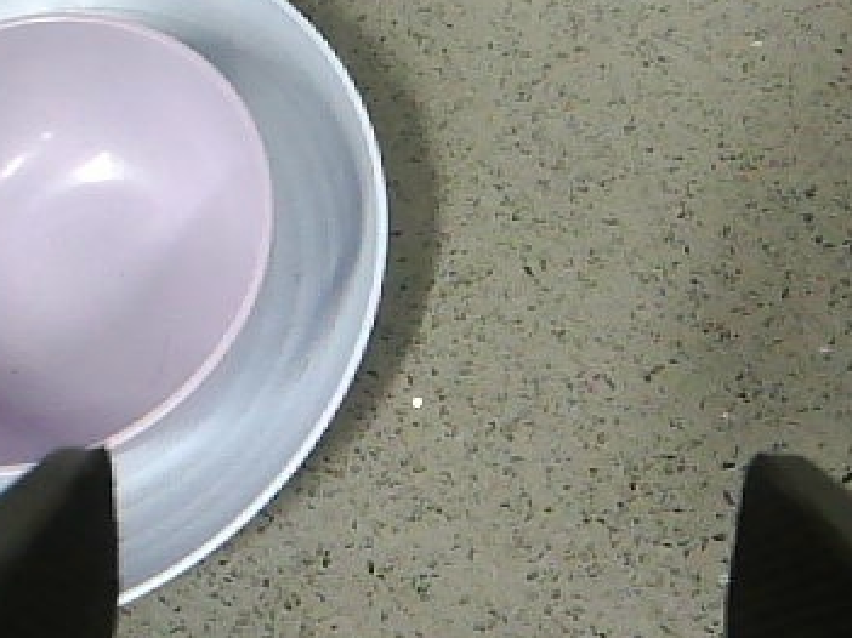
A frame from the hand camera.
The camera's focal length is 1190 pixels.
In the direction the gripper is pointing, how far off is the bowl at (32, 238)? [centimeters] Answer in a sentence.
In the gripper's forward direction, the gap from the tips to the bowl at (32, 238) measures 25.6cm.
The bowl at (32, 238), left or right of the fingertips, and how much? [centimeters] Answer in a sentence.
The off-center distance of the bowl at (32, 238) from the gripper centerline is 12.6cm left.
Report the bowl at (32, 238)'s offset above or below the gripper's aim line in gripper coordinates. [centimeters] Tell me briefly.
Move 6.7cm down.
